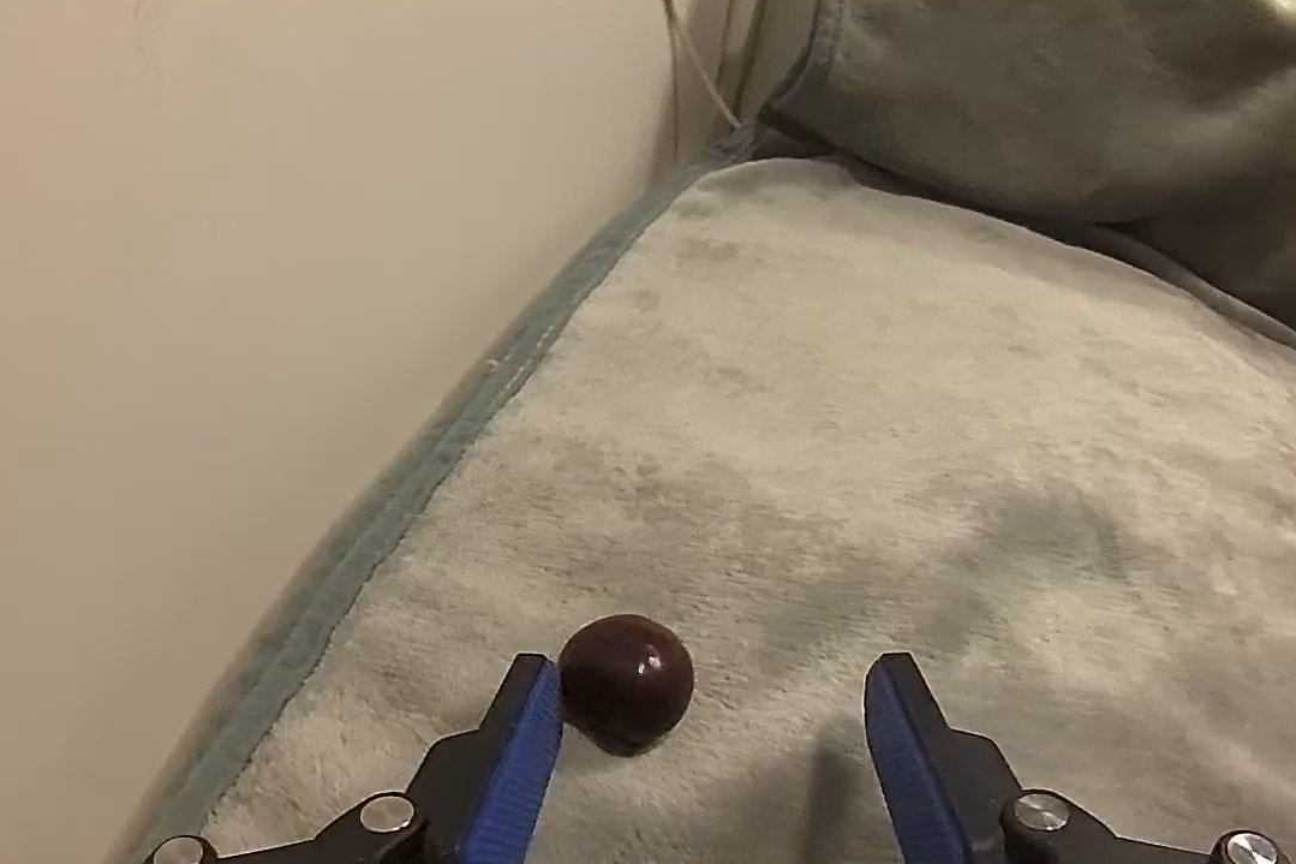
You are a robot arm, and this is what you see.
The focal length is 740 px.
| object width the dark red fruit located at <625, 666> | 22 millimeters |
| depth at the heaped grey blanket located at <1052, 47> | 282 millimeters |
